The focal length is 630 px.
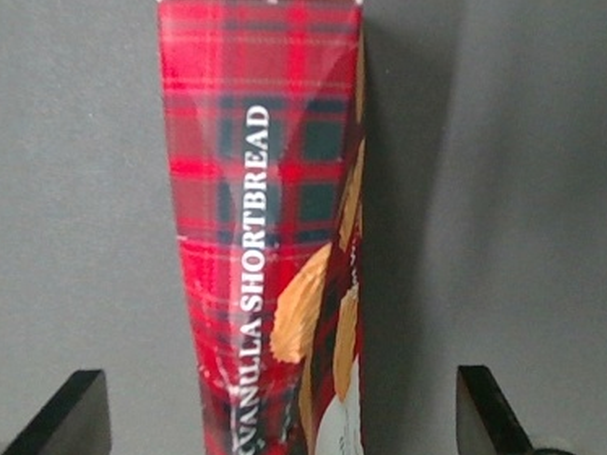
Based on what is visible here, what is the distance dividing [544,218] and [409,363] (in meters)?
0.08

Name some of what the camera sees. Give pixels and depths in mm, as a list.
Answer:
- red cookie box (263,264): 122 mm

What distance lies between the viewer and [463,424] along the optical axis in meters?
0.14

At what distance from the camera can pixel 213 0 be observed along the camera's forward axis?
0.11m

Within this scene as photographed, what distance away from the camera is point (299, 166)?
0.12 m

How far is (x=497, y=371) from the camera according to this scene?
250 mm

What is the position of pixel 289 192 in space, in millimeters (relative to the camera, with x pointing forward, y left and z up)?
(120, 3, 7)

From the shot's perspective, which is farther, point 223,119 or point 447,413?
point 447,413

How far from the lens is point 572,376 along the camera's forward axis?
0.25 metres

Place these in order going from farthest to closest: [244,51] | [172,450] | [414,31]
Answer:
[172,450], [414,31], [244,51]

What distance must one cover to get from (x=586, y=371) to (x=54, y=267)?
0.695ft

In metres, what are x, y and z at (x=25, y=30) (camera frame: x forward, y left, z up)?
(0.225, 0.100, 0.071)

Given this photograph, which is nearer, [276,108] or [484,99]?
[276,108]

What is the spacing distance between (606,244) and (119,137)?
0.19 meters

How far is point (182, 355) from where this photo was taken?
0.26 metres

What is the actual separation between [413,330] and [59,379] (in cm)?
14.3

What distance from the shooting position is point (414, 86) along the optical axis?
0.727 ft

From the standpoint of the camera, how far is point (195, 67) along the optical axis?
0.11 meters
